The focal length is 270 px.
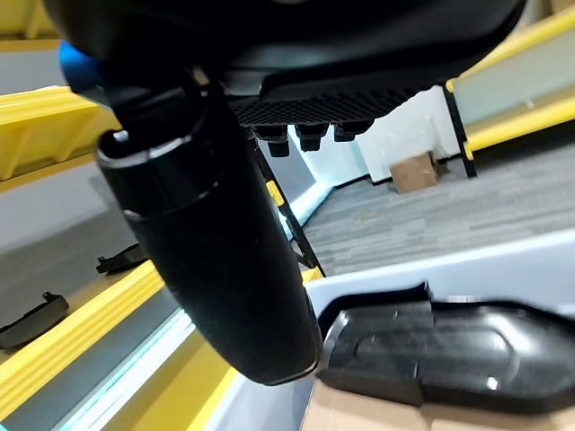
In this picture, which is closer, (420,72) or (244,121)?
(420,72)

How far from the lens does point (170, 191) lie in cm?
4.9

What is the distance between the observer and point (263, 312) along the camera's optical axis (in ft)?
0.222

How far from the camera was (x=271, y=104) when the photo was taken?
0.065 metres

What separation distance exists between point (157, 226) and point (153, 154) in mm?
13

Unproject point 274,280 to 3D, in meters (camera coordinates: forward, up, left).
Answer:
(0.066, -0.014, 0.003)

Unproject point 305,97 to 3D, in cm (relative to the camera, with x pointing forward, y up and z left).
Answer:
(6.1, 2.8, -0.4)

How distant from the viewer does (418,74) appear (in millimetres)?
52

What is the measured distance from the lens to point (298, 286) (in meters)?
0.075

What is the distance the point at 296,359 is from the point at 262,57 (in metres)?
0.077

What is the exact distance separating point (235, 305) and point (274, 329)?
0.047 ft

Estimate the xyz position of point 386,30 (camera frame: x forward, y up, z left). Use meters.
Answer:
(0.045, 0.032, -0.016)

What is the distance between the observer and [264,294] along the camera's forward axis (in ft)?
0.216

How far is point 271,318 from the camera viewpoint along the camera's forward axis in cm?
7.0

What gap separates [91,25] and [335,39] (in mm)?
38

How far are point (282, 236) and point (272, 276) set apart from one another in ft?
0.034

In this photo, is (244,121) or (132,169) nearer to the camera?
(132,169)

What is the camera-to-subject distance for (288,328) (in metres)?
0.075

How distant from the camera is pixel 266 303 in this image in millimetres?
67
